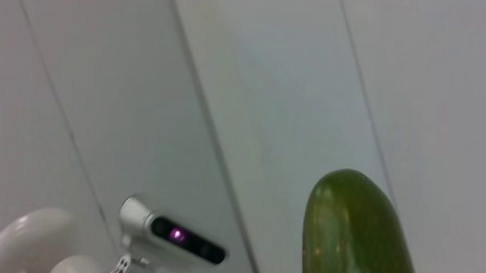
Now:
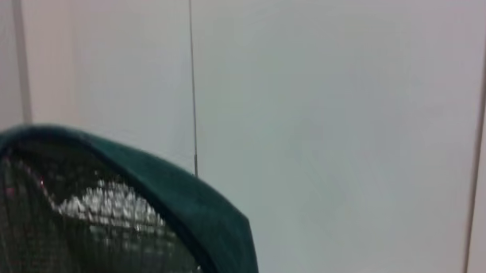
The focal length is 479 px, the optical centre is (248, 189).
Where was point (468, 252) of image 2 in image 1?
out of view
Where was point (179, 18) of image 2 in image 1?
[370, 134]
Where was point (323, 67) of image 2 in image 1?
out of view
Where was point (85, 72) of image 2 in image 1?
[283, 166]
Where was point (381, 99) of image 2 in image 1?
out of view
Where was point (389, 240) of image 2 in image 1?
out of view
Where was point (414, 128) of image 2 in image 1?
out of view
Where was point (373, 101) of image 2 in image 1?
out of view
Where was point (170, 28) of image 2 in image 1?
[362, 141]
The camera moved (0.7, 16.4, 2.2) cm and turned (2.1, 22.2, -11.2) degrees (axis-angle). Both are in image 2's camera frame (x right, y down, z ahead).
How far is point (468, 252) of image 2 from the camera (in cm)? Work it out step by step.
In image 1: out of view, so can't triangulate
Estimated depth ≈ 35.7 cm
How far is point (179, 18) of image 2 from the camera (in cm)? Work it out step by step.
In image 1: (370, 134)
Lens distortion: small
With the camera's turn undone = (370, 134) rotated by (-2.1, -22.2, 11.2) degrees = (189, 159)
Parallax in y = 159 − 18 = 141 px
Pixels from centre = 159 − 189 = -30 px
Depth = (focal length × move down − pixels from centre × move ahead) ÷ parallax = (479 × 16.4 − (-30) × 2.2) ÷ 141 = (7855.6 − (-66)) ÷ 141 = 7921.6 ÷ 141 = 56.2 cm
